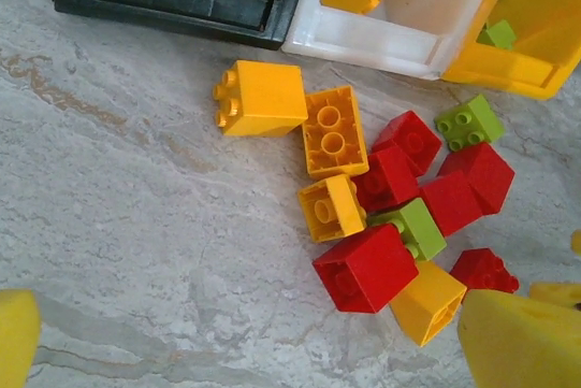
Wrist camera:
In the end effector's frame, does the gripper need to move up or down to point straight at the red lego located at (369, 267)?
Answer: Down
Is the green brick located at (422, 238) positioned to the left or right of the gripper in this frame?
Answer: Right
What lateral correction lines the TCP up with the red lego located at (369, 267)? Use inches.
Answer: Right: 2.5 inches
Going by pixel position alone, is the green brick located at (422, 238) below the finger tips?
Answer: No
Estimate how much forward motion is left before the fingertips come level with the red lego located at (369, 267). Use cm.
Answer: About 10.2 centimeters
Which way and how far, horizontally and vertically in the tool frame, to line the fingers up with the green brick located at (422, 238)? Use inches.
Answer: Right: 3.9 inches / down: 2.8 inches
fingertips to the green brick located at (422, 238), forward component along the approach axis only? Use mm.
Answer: About 124 millimeters
